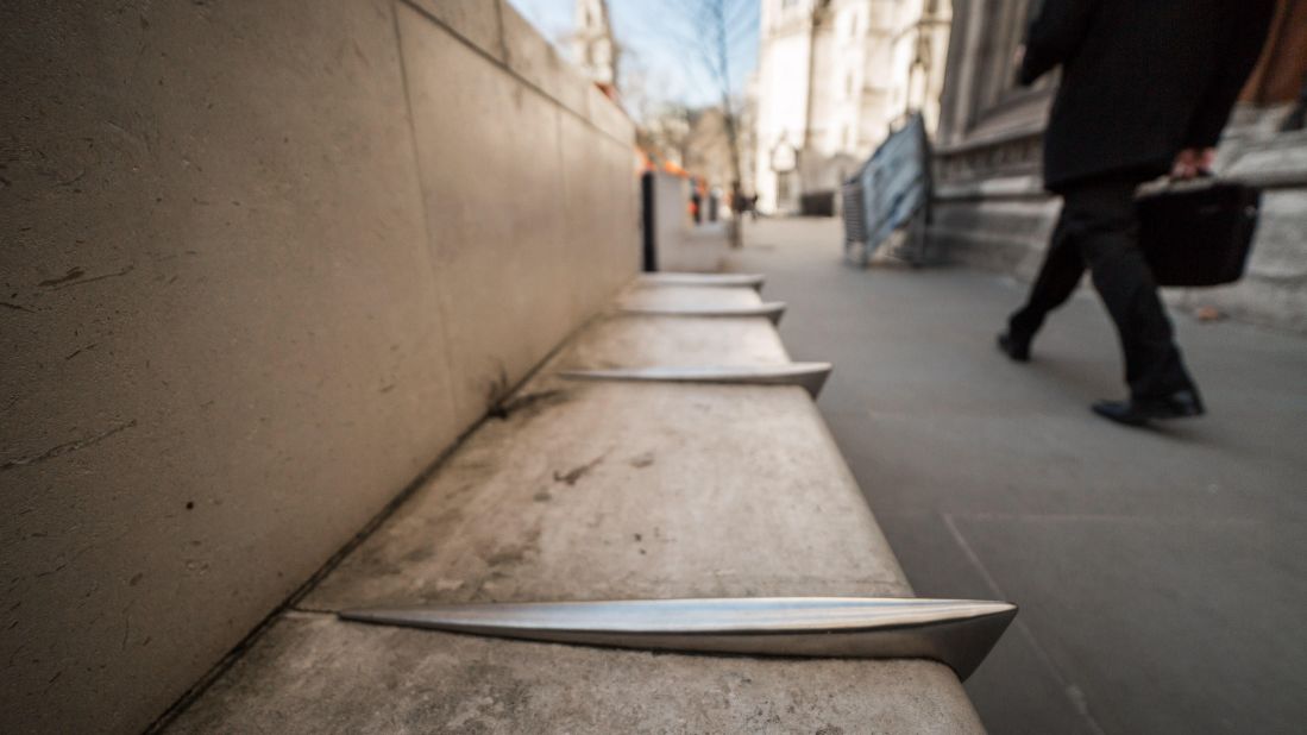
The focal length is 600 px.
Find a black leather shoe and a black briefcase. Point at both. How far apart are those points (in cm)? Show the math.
Black leather shoe: pixel (1151, 408), depth ≈ 160.8 cm
Black briefcase: pixel (1198, 231), depth ≈ 170.3 cm
Offset across the image ≈ 53.7 cm
Depth offset = 170.3 − 160.8 = 9.5 cm
Straight-line distance = √(offset across the image² + depth offset²) = √(53.7² + 9.5²) = 54.5 cm
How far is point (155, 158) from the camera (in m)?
0.667
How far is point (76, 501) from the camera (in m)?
0.622
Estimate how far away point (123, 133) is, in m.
0.648
